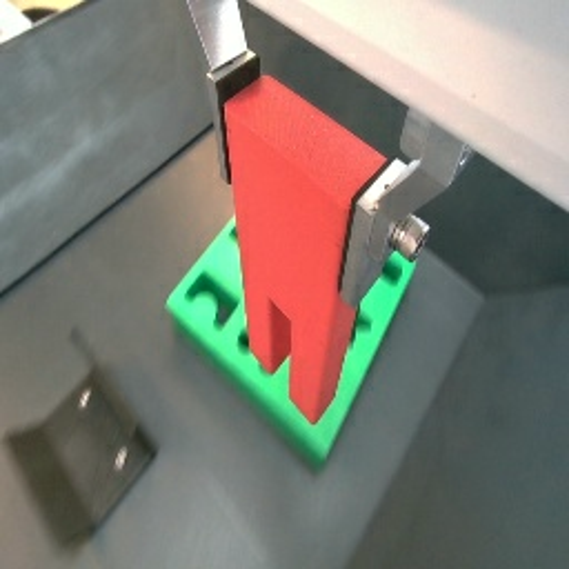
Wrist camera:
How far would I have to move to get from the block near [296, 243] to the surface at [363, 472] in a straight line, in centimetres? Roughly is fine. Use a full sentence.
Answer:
In the real scene, the block near [296, 243] and the surface at [363, 472] are separated by 31 cm, point to point.
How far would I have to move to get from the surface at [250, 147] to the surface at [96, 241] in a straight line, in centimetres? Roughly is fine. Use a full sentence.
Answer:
In the real scene, the surface at [250, 147] and the surface at [96, 241] are separated by 47 cm, point to point.
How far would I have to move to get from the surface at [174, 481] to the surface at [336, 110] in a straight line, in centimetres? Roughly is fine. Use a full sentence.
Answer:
In the real scene, the surface at [174, 481] and the surface at [336, 110] are separated by 45 cm, point to point.
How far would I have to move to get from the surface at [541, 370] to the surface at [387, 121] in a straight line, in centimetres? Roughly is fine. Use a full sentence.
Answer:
In the real scene, the surface at [541, 370] and the surface at [387, 121] are separated by 30 cm, point to point.
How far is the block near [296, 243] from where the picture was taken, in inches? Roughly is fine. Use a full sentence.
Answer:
Along the camera's viewing axis, the block near [296, 243] is 6 in out.
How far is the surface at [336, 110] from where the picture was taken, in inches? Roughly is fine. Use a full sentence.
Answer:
The camera is separated from the surface at [336, 110] by 21 in.
